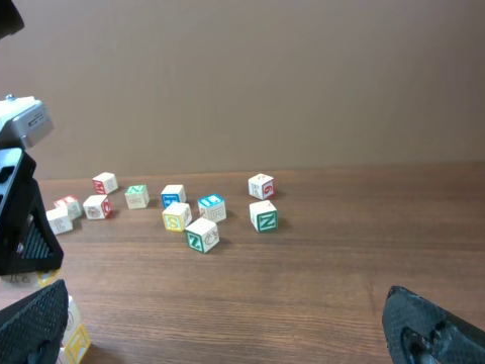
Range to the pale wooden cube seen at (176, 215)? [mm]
I'd estimate 464mm.
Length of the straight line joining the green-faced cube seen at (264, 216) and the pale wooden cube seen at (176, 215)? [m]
Approximately 0.123m.
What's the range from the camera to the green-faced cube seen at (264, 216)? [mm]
444mm.
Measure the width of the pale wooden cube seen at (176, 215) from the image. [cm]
Looks like 4.1cm.
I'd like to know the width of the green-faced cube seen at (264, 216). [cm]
I'd say 3.7cm.
